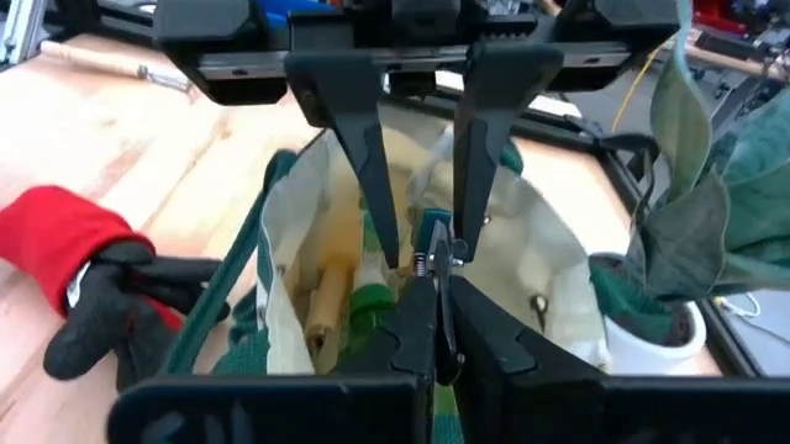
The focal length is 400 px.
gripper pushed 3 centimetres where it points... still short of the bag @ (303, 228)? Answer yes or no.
Yes.

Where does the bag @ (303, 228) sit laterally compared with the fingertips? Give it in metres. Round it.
0.05 metres left, approximately.

